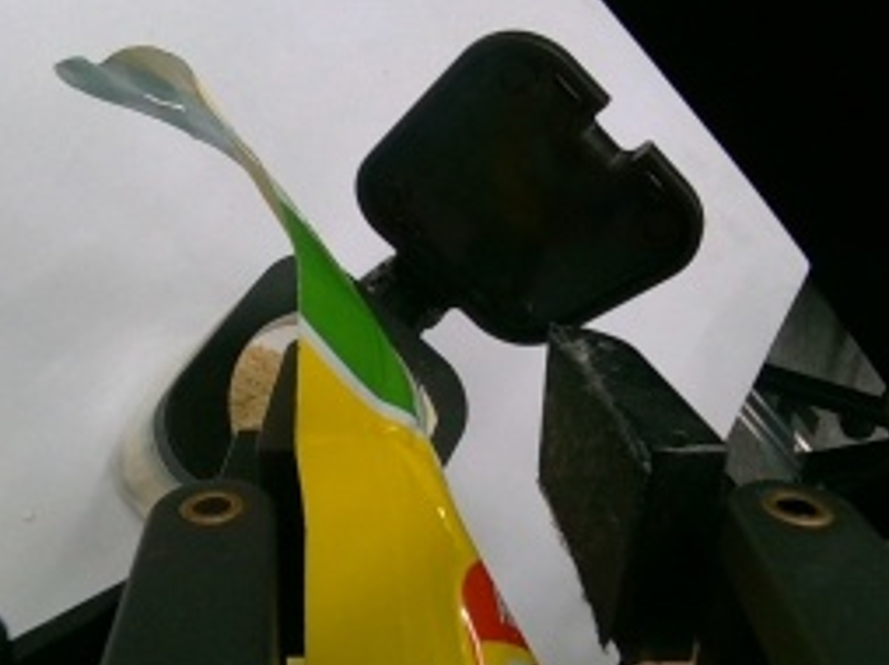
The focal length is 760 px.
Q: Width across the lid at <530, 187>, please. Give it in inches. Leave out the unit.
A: 2.8
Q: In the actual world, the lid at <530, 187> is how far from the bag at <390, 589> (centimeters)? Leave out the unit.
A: 13.4
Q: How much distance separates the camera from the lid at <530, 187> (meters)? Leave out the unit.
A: 0.185
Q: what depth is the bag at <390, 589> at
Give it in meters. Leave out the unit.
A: 0.075
